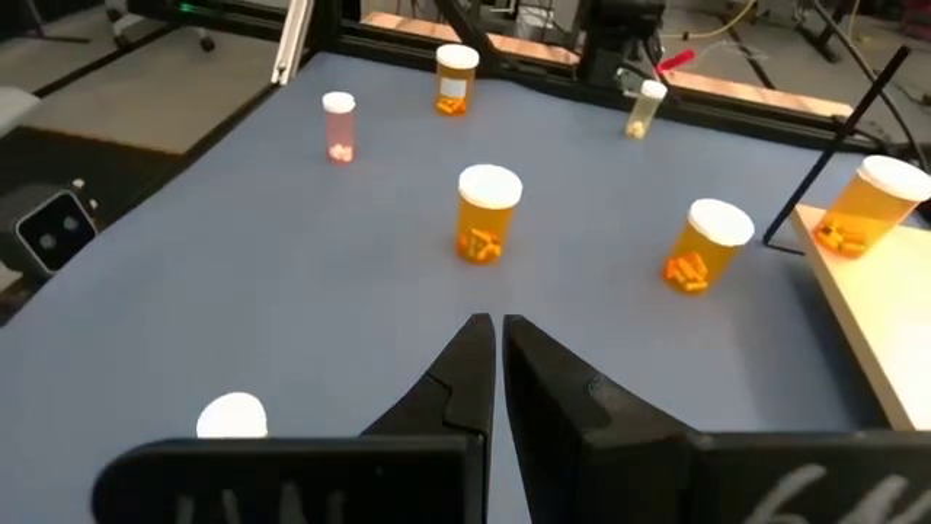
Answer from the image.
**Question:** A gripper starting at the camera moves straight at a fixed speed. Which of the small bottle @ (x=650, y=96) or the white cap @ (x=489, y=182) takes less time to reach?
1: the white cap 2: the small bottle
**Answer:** 1: the white cap

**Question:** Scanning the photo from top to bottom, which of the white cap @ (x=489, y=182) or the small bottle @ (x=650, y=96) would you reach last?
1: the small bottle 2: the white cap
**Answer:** 2: the white cap

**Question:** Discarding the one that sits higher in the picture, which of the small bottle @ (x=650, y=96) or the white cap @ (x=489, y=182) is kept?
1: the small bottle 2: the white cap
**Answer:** 2: the white cap

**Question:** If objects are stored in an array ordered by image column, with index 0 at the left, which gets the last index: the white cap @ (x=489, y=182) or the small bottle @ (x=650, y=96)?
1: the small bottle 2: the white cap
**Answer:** 1: the small bottle

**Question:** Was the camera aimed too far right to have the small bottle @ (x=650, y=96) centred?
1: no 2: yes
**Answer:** 1: no

